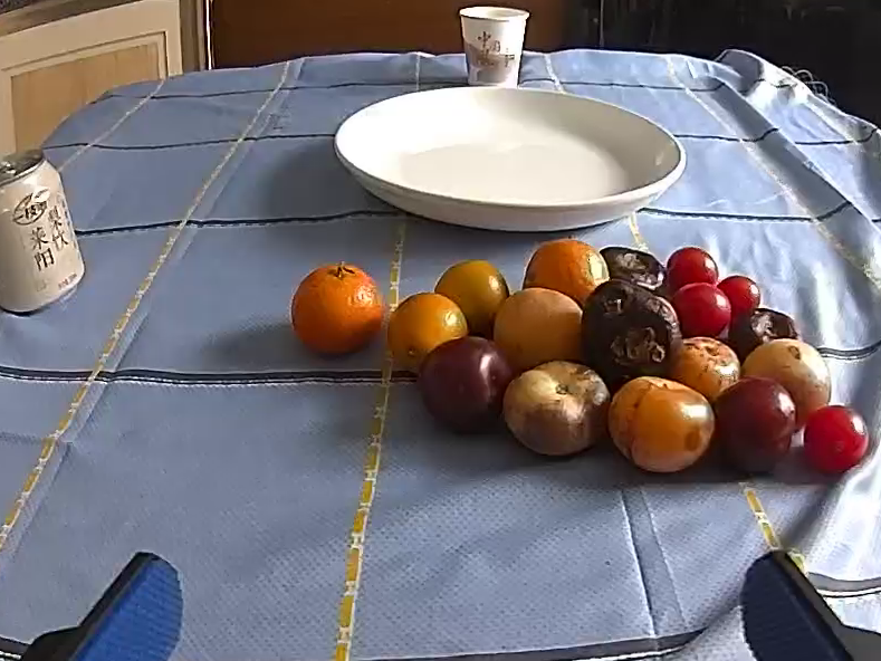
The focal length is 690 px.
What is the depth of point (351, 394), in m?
0.321
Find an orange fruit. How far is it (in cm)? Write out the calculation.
Pixel: (336, 306)
Endpoints: (290, 309), (383, 309)
Apparent size = 383 - 290 = 93 px
Actual size ≈ 4.6 cm
Depth = focal length × actual size / apparent size = 690 × 4.6 / 93 = 34.1 cm
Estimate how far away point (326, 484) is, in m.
0.274
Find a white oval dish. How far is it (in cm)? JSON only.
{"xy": [523, 160], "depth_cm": 53.1}
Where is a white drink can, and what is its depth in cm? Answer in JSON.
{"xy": [20, 220], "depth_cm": 33.9}
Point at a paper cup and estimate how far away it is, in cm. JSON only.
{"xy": [491, 29], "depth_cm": 64.7}
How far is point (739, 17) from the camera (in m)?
1.319
